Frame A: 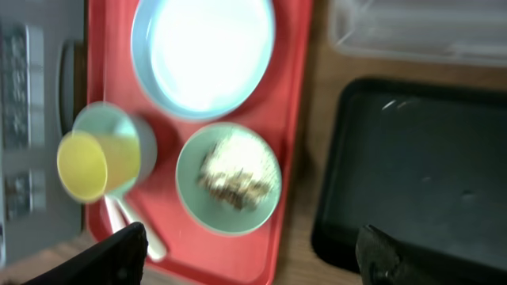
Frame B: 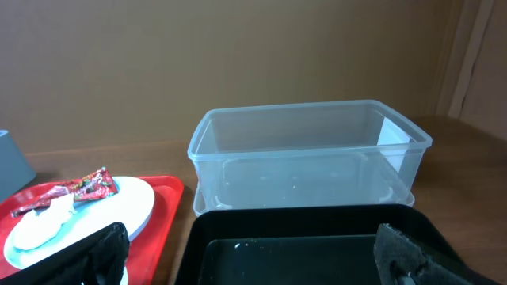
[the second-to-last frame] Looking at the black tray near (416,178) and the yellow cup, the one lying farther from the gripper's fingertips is the yellow cup.
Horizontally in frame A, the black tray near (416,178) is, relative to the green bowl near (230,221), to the right.
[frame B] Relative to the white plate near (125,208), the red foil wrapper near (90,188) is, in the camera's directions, 0.069m to the left, 0.026m up and 0.024m forward.
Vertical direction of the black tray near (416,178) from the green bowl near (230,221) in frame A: up
